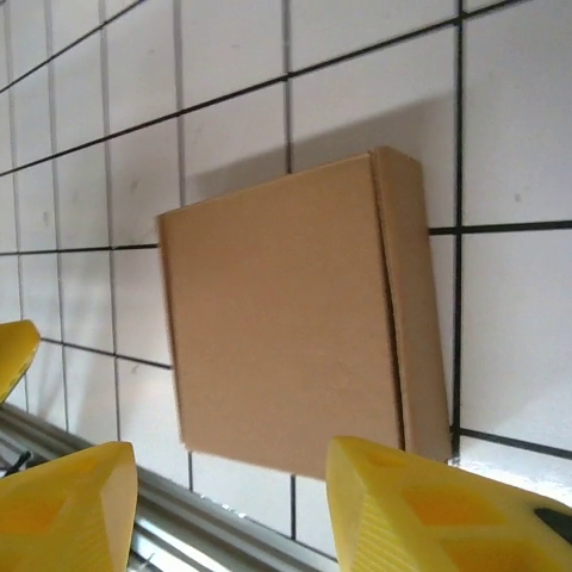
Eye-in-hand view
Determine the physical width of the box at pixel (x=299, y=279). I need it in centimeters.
I'd estimate 15.6 centimeters.
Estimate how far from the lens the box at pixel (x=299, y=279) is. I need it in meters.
I'd estimate 0.234 meters.
